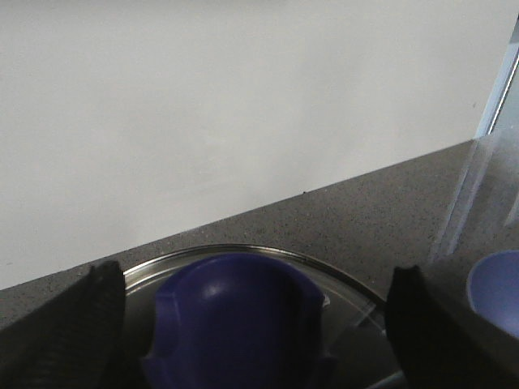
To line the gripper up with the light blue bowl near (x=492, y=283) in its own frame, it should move 0.194 m right and 0.125 m down.
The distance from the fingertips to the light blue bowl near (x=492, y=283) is 0.292 m.
